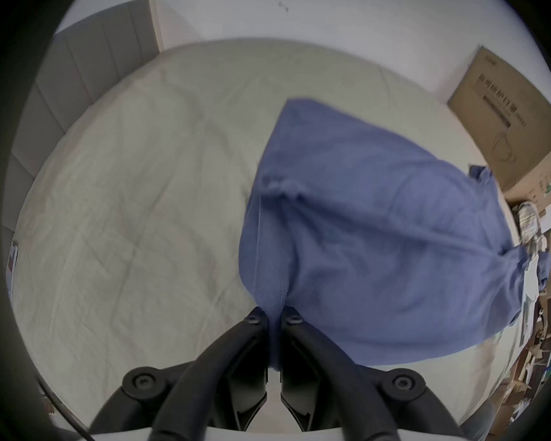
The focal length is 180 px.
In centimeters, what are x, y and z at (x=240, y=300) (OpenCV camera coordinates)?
(-2.7, 6.1, 13.0)

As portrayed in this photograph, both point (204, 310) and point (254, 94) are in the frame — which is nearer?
point (204, 310)

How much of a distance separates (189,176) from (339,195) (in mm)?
155

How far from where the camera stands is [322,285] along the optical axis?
142mm

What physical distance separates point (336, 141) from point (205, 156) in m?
0.160

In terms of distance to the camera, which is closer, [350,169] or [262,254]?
[262,254]

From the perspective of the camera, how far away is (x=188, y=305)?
12.4 cm

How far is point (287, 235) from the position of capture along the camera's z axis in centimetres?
15.3

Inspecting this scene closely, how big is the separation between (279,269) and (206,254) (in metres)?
0.062

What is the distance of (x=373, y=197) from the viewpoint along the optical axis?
17.8 centimetres

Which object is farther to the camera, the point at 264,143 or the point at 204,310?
the point at 264,143

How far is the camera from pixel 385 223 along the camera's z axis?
16.5cm

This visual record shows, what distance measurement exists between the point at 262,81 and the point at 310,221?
28.6 cm

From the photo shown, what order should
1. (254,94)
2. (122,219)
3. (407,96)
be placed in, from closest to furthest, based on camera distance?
(122,219) < (254,94) < (407,96)

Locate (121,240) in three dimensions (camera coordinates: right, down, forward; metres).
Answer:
(-0.153, 0.018, 0.138)

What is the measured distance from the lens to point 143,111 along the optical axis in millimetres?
228

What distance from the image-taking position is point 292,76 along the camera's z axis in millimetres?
295

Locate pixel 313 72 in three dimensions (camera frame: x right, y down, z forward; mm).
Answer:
(87, -339, 320)

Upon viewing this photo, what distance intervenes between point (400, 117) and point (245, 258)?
404 mm

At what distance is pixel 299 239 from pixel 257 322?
3.34 inches

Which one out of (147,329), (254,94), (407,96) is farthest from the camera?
(407,96)

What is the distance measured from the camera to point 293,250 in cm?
14.9

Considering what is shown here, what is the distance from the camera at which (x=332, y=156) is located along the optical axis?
0.198m
